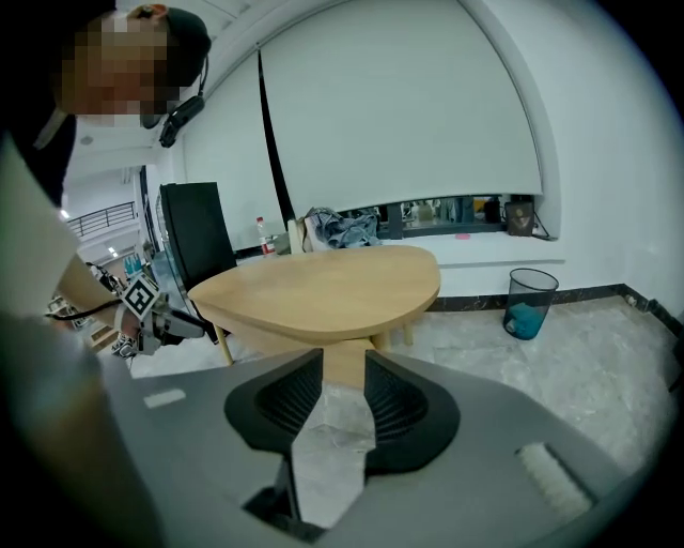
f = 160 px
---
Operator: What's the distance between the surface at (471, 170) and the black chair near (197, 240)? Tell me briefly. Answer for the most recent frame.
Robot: 1.630 m
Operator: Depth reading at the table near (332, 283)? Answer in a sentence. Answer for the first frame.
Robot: That's 0.346 m.
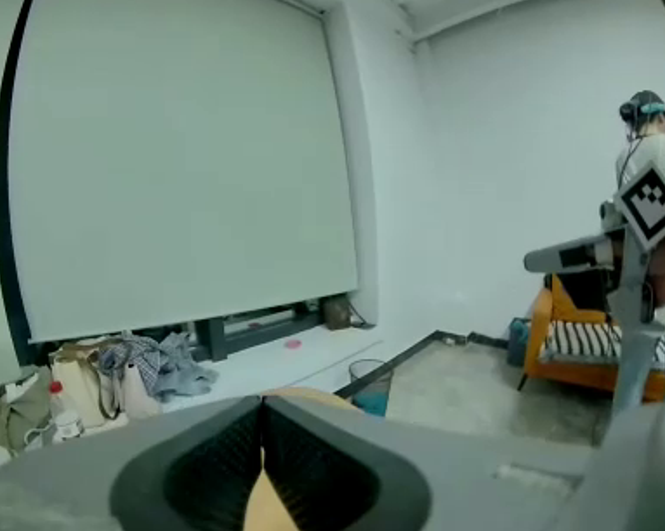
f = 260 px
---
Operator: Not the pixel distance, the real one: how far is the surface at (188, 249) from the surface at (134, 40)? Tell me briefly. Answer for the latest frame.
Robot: Close to 0.973 m.
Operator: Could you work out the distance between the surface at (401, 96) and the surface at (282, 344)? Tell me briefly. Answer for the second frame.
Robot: Roughly 1.859 m.
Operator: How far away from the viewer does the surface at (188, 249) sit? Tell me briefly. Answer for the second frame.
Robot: Roughly 0.967 m from the viewpoint.
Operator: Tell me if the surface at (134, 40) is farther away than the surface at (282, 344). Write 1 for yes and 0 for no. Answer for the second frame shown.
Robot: 0
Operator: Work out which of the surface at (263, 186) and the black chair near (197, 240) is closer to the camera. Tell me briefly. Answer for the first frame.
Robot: the black chair near (197, 240)
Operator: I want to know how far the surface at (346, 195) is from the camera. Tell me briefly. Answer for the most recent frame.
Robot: Approximately 1.572 m.
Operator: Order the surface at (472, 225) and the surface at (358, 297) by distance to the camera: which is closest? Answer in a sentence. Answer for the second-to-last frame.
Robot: The surface at (358, 297) is the nearer one.
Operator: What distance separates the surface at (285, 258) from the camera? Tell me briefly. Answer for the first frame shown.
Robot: Approximately 0.758 m.
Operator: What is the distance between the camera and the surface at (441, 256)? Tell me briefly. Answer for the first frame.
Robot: Close to 0.712 m.
